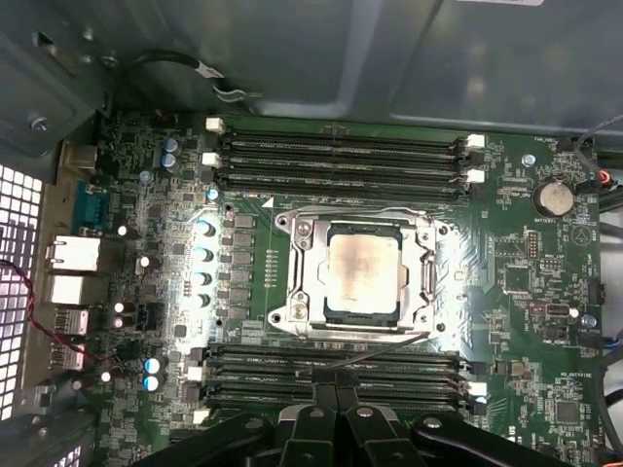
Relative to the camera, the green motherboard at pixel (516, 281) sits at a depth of 0.227 m.
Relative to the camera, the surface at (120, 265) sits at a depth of 0.221 m.
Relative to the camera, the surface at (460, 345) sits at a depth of 0.222 m.
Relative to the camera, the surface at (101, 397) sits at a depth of 0.214 m.
